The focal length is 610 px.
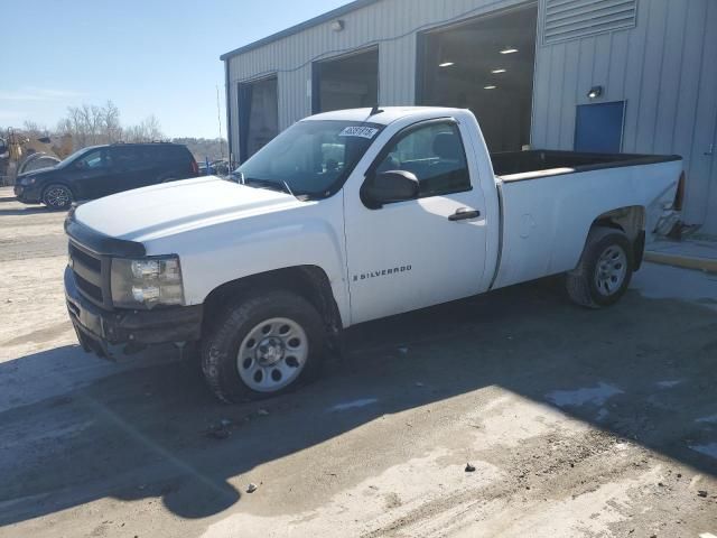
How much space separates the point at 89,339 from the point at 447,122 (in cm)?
322

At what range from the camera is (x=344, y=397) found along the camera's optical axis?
433 centimetres

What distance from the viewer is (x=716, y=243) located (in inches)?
367

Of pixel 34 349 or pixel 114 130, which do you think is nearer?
pixel 34 349

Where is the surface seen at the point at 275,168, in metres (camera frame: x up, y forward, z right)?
(0.82, 5.00, -0.69)

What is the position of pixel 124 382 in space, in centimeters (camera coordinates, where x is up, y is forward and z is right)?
(-87, 466, -179)

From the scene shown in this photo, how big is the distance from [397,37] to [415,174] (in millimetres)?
11533

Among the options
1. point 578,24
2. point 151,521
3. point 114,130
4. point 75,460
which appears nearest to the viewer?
point 151,521

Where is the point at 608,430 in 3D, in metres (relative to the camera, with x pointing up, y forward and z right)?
(-1.02, 3.84, 1.58)

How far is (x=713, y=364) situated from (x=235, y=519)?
4.00 m

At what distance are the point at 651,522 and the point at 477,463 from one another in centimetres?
91

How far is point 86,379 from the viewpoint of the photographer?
4730 millimetres

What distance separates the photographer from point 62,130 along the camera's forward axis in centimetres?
6588

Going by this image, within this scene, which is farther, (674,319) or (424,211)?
(674,319)

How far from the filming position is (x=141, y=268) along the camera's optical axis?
3.67m

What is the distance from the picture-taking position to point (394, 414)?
4.07 meters

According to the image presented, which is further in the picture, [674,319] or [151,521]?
[674,319]

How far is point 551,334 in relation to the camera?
18.5 feet

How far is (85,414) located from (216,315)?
1.15m

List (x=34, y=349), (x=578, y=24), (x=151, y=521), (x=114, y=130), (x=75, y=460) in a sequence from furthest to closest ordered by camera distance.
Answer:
(x=114, y=130), (x=578, y=24), (x=34, y=349), (x=75, y=460), (x=151, y=521)

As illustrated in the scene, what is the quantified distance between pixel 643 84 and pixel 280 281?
28.0 feet

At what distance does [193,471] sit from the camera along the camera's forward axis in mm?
3424

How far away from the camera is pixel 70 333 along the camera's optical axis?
5.81m
